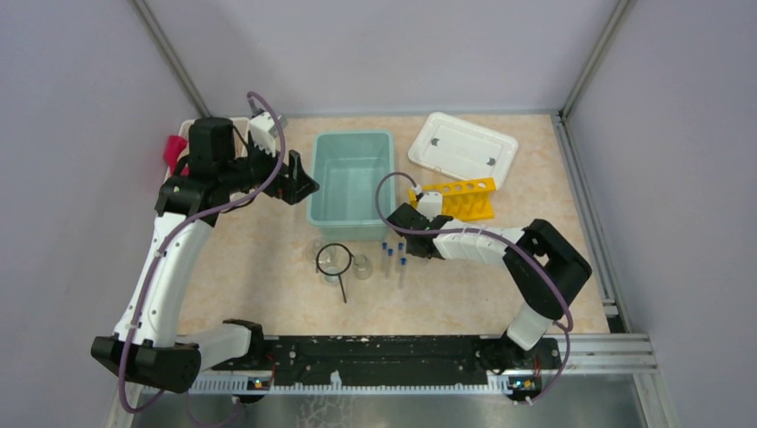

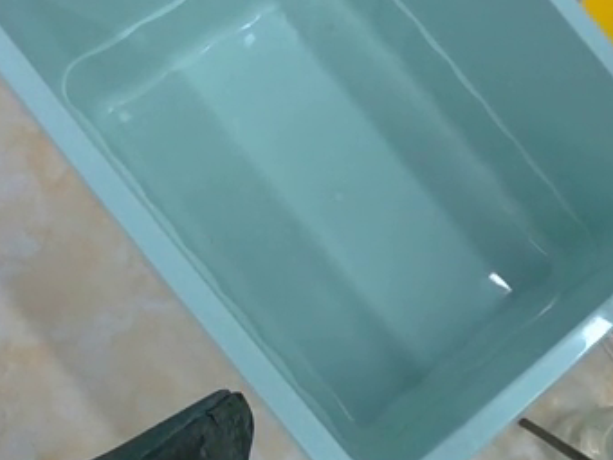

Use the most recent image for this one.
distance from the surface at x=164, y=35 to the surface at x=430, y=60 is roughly 5.8 in
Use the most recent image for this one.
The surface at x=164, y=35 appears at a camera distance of 18.3 in.
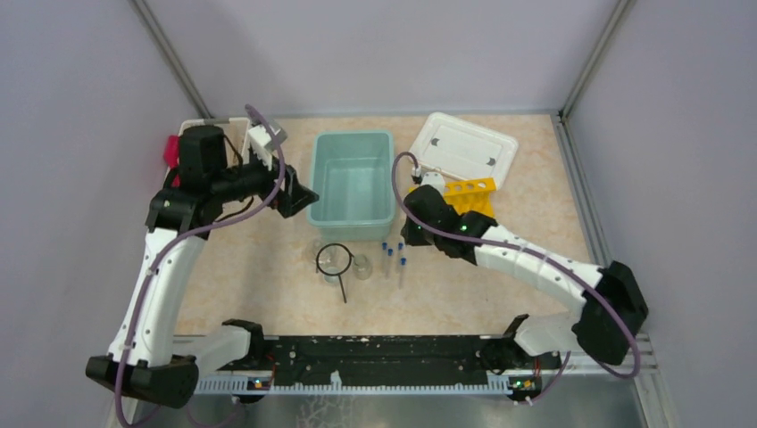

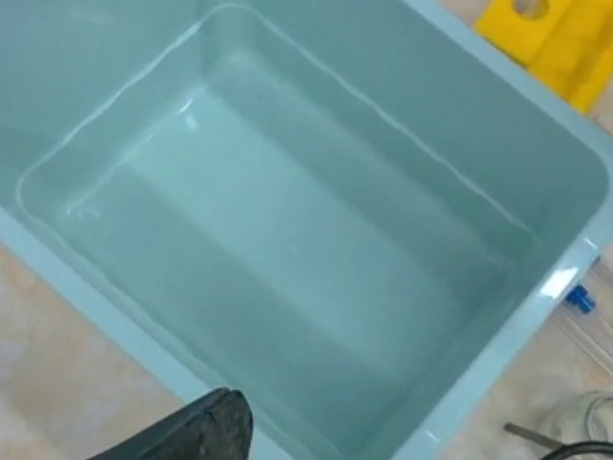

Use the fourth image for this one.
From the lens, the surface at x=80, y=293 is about 13.3 in away.
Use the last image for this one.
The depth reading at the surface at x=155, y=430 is 5.0 in.
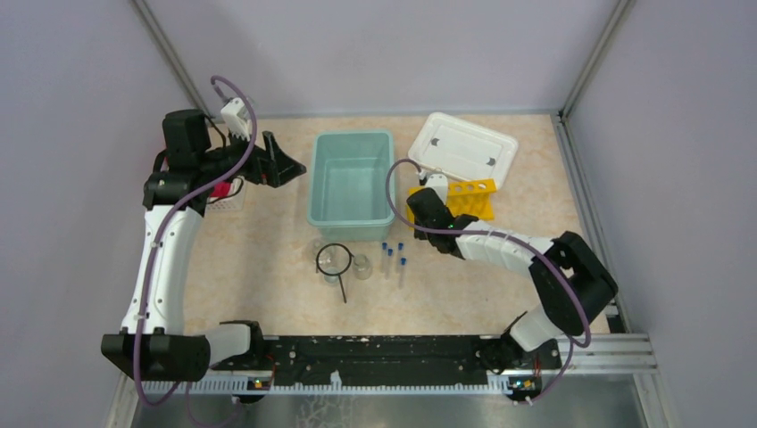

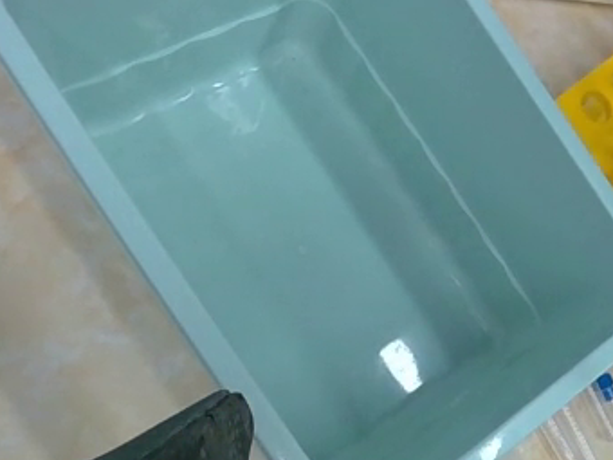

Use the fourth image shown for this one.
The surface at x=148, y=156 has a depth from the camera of 20.5 in.
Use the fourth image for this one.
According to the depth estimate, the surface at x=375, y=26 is 16.3 in from the camera.
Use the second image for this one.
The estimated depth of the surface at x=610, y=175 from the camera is 14.7 in.
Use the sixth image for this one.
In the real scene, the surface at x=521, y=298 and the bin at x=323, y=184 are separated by 5.6 in, point to point.
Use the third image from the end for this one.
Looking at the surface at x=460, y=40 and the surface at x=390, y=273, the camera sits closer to the surface at x=460, y=40.
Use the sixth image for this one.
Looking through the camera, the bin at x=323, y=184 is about 19.8 in away.
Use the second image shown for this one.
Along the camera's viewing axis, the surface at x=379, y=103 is 18.9 in out.
